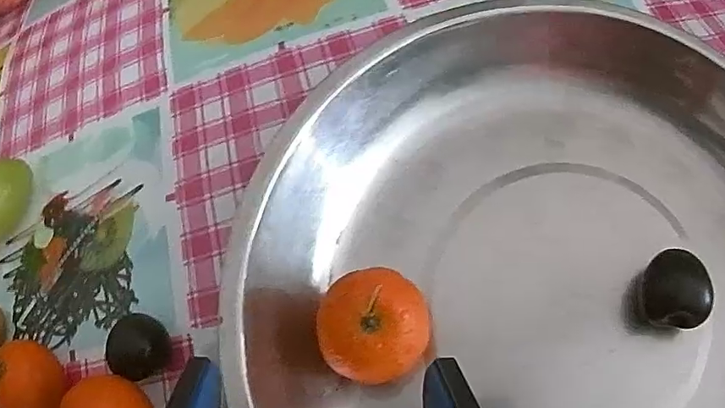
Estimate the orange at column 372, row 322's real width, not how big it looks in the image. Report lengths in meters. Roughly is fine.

0.04 m

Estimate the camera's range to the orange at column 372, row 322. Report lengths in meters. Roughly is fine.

0.16 m

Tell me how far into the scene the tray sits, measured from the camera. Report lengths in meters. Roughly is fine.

0.20 m

